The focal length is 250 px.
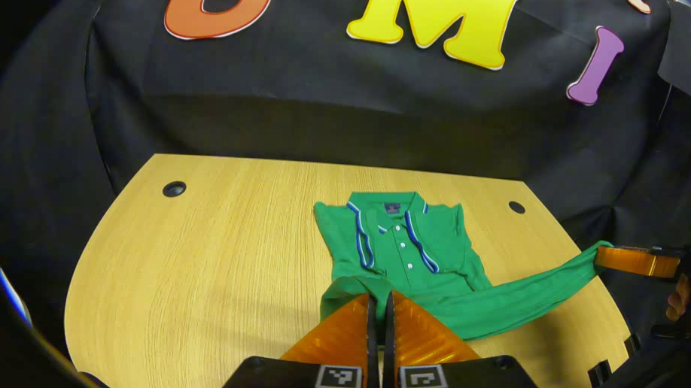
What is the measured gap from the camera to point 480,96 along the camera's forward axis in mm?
423

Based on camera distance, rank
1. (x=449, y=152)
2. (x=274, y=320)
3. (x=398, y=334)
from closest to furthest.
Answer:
(x=398, y=334) → (x=274, y=320) → (x=449, y=152)

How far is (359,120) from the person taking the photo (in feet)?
1.534

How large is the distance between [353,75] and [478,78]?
259mm

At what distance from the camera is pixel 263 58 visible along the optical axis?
373 millimetres

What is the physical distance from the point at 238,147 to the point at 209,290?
34.4 centimetres

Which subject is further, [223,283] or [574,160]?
[574,160]

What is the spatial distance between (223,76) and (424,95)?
0.410 m

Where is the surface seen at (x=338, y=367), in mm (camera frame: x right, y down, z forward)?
(-5, 66, 62)

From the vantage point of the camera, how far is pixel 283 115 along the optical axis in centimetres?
45.0

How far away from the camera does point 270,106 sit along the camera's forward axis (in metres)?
0.434

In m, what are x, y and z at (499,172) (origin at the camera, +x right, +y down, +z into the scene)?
(0.423, -0.073, 0.568)

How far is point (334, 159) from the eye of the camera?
20.85 inches

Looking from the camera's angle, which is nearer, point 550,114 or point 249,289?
point 249,289

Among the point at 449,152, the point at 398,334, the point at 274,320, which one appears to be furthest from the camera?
the point at 449,152

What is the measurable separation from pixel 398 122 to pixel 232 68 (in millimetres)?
368

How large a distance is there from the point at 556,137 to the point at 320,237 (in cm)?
66.4

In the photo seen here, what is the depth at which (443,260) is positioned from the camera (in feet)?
1.110

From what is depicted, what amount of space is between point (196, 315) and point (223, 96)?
1.433 ft

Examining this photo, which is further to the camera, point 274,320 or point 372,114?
point 372,114

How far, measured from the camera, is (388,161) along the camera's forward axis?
53.7cm

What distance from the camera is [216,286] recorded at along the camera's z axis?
28.7cm

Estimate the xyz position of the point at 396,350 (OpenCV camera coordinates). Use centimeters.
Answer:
(1.8, 7.4, 7.8)
